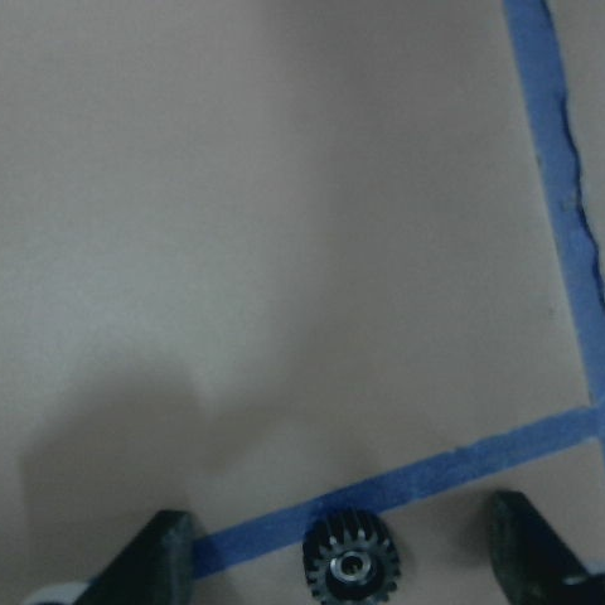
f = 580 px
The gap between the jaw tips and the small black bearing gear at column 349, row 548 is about 0.03 meters.
